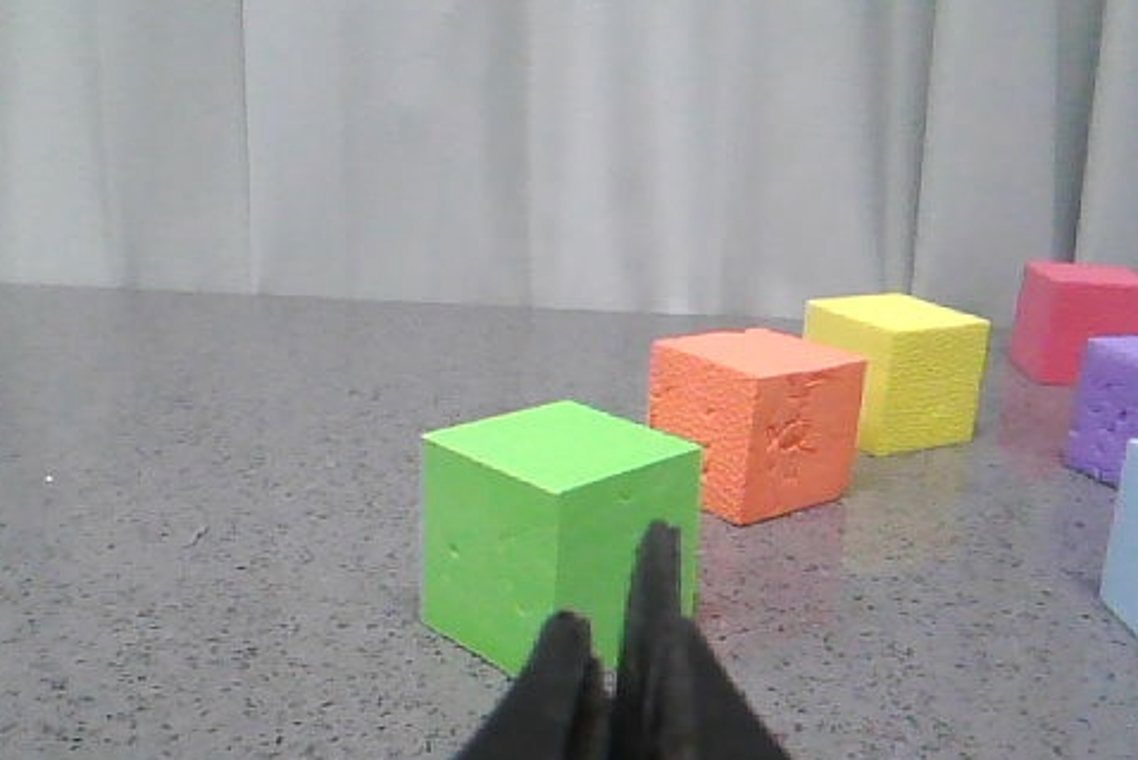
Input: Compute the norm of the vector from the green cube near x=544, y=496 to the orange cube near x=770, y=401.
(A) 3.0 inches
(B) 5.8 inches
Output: B
